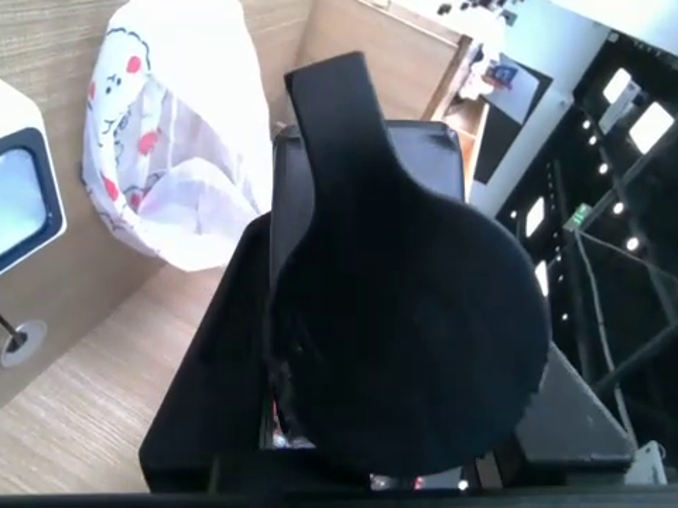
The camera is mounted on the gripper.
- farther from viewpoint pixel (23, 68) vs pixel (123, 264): pixel (123, 264)
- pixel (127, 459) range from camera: 19.5 inches
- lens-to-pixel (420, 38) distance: 30.0 inches
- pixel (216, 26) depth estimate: 16.3 inches
